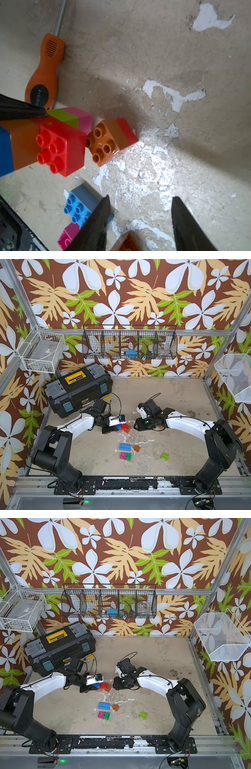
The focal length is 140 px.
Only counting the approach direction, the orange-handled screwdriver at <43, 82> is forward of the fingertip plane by 0.121 meters.
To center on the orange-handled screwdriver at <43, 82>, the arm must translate left.
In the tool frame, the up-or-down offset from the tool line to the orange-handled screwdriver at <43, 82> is 0.053 meters up.
